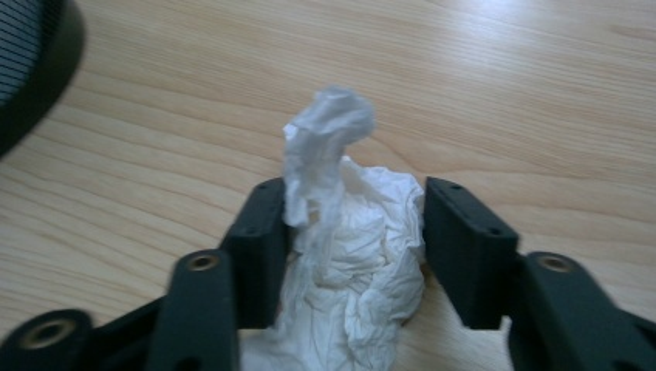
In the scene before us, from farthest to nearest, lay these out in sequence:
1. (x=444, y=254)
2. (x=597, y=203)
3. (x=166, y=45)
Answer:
(x=166, y=45)
(x=597, y=203)
(x=444, y=254)

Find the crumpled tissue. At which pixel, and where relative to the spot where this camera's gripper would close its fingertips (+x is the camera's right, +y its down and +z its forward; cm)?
(351, 262), offset (-0.2, 1.4, -2.3)

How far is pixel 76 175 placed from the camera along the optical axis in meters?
0.128

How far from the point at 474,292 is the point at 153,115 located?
136 mm

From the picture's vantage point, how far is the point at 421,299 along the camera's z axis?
8.7 cm

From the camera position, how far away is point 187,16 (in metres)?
0.174

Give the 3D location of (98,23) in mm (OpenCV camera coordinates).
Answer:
(-120, -85, 175)

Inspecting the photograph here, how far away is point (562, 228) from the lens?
10.9cm

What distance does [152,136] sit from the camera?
13.6cm

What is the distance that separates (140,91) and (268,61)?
0.059 metres

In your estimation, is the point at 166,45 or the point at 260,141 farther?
the point at 166,45

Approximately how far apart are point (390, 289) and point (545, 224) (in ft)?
0.203

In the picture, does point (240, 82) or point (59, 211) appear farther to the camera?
point (240, 82)

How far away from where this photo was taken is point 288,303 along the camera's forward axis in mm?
86

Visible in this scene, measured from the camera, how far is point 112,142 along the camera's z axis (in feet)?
0.443

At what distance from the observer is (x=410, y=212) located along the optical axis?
0.314ft

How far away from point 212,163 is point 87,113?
0.066 meters

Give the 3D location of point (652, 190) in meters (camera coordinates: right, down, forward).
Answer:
(0.110, 0.002, 0.113)
